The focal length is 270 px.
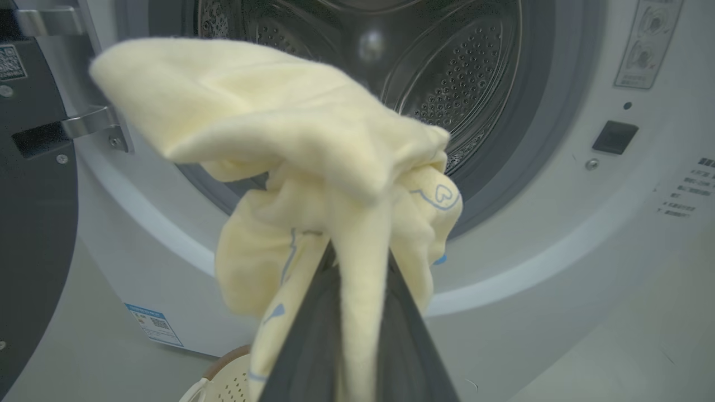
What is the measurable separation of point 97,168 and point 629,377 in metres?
0.92

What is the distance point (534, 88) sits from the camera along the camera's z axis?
182 mm

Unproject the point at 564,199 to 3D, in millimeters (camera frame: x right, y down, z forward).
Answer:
(166, 4, 219)

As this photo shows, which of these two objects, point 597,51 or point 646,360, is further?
point 646,360

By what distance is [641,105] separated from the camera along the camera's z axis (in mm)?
171

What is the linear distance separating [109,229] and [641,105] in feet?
1.53

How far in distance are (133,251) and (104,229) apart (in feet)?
0.12

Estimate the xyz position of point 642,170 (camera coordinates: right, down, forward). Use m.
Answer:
(0.202, -0.017, 0.188)

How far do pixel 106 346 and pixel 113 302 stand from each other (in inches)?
3.36

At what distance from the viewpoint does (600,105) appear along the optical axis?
0.576 ft

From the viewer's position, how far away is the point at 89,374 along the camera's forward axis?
0.41 metres

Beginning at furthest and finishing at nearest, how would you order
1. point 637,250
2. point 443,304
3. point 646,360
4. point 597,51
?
point 646,360 > point 443,304 > point 637,250 > point 597,51

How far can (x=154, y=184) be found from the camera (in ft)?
0.84

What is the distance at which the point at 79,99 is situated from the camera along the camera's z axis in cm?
20.3

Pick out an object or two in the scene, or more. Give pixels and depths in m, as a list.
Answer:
- washing machine (558, 240): 0.236 m

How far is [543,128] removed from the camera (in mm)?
187

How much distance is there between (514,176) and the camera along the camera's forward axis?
211 millimetres

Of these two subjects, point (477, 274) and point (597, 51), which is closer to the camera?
point (597, 51)
